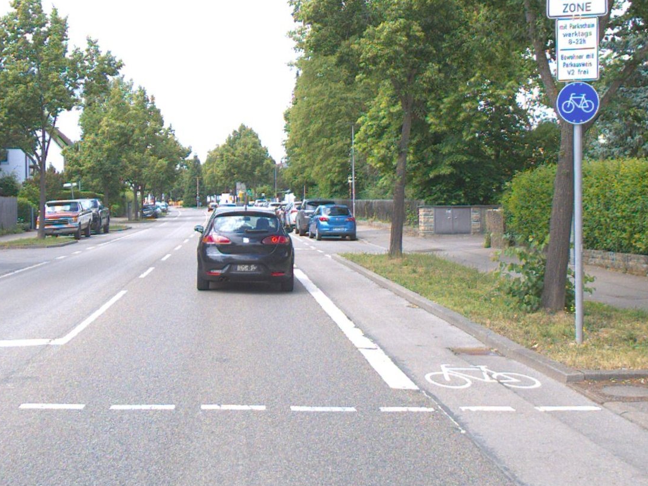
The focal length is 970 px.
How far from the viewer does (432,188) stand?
4195cm

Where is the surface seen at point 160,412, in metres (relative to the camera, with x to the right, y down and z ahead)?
(-1.19, 1.17, 7.01)

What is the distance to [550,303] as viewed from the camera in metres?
13.1

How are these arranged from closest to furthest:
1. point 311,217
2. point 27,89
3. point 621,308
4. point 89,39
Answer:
point 621,308
point 27,89
point 89,39
point 311,217

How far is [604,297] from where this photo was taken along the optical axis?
15.5 metres

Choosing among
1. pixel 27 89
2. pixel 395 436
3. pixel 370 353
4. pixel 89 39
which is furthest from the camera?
pixel 89 39

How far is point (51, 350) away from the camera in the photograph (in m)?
9.86

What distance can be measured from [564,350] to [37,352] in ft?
17.5

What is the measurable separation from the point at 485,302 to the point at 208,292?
15.7 feet

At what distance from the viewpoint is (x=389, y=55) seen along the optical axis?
72.3 feet

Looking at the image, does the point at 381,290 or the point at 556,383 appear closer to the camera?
the point at 556,383

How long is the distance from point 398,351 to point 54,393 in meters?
3.96

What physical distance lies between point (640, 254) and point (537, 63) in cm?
728

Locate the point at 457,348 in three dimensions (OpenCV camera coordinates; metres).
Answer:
(1.45, 1.09, 10.69)

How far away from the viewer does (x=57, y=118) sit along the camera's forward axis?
40.4 m

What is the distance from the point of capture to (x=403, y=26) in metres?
22.0

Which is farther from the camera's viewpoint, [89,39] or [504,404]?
[89,39]

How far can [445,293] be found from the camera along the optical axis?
1606 cm

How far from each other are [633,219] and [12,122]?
88.0 ft

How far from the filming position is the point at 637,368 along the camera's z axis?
8813mm

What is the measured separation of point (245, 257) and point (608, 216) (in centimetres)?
842

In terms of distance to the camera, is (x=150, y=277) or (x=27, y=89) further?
(x=27, y=89)

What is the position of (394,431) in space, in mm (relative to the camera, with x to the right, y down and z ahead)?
(474, 1213, 6632)
